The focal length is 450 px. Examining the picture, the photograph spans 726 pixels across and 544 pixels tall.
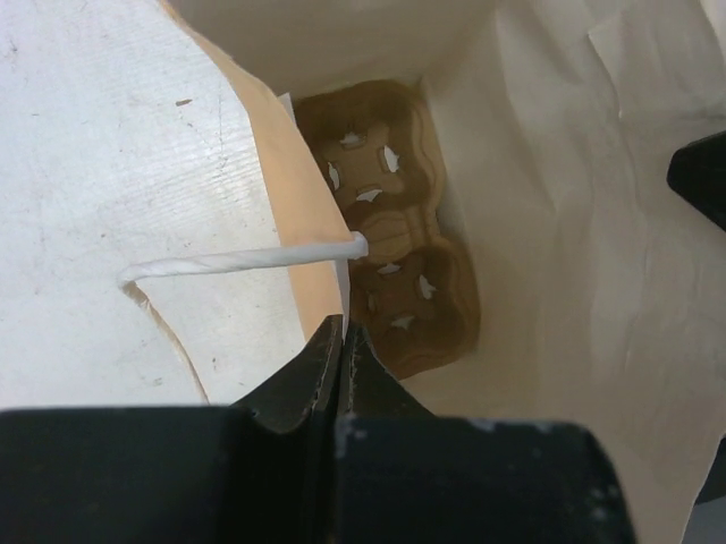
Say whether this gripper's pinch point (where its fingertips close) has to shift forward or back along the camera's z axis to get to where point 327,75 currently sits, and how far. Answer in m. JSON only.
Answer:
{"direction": "forward", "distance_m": 0.125}

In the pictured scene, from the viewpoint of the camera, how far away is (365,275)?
346 millimetres

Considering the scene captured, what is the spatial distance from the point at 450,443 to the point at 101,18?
40.2 cm

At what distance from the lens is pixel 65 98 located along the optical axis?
0.331 m

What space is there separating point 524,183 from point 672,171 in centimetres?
12.3

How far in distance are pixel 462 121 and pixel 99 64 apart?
0.269 metres

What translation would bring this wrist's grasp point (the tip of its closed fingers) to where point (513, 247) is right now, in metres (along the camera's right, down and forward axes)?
(0.099, -0.035, 0.125)

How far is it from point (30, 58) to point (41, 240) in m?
0.135

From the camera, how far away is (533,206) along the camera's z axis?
0.247 metres

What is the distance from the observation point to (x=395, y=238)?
0.333 metres

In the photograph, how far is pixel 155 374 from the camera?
0.380m

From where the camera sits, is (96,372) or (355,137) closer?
(355,137)

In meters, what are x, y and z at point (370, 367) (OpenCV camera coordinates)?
(0.002, 0.020, 0.099)

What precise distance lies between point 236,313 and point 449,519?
0.362 metres

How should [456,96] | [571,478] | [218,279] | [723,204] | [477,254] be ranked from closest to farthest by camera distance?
1. [571,478]
2. [723,204]
3. [456,96]
4. [477,254]
5. [218,279]

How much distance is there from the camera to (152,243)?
1.172ft

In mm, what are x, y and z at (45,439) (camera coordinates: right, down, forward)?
(-23, 12, 32)

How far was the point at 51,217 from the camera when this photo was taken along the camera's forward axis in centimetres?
34.8

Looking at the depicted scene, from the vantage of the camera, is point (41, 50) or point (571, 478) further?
point (41, 50)

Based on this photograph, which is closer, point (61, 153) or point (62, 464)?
point (62, 464)

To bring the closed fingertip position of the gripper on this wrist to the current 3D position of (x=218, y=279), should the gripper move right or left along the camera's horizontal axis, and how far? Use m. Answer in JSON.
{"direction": "left", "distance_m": 0.112}

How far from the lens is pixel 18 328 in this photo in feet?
1.197

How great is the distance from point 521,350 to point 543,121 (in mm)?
139

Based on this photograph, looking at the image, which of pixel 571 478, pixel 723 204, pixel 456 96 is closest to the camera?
pixel 571 478

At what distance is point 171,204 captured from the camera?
0.351 metres

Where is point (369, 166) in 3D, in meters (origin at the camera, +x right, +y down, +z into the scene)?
(0.007, -0.085, 0.342)

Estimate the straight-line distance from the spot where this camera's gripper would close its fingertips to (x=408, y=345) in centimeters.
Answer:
20.8
